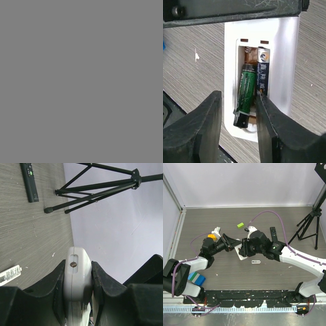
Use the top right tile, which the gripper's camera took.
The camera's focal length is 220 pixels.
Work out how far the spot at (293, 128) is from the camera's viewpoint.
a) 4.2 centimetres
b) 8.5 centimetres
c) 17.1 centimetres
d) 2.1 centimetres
b)
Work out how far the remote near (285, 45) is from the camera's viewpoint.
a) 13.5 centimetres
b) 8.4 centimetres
a)
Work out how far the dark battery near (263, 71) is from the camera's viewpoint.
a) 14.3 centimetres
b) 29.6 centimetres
a)
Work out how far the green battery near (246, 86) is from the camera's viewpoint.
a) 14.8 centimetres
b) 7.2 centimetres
a)
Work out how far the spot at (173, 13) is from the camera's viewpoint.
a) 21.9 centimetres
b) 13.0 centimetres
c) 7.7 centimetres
b)
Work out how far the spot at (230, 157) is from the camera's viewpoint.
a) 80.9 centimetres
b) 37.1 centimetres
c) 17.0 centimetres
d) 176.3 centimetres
b)
